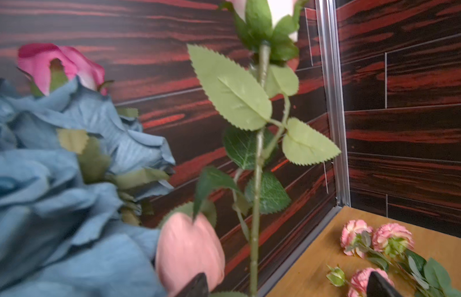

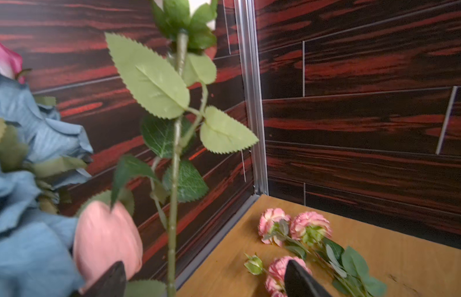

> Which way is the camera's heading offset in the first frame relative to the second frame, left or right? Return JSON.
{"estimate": "left"}
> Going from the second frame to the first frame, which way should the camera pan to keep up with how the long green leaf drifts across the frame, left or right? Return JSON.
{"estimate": "right"}
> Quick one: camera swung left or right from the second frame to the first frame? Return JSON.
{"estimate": "left"}
